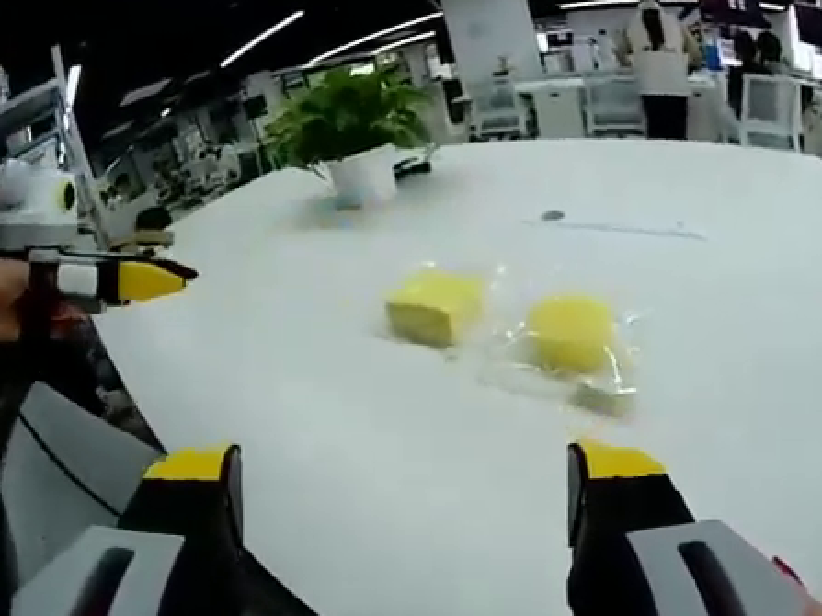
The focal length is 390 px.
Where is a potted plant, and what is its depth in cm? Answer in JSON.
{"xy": [346, 124], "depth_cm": 73.5}
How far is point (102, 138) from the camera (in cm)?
434.2
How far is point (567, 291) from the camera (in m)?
0.418
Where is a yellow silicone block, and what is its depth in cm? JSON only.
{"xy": [434, 304], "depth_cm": 39.4}
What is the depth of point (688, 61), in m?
1.831
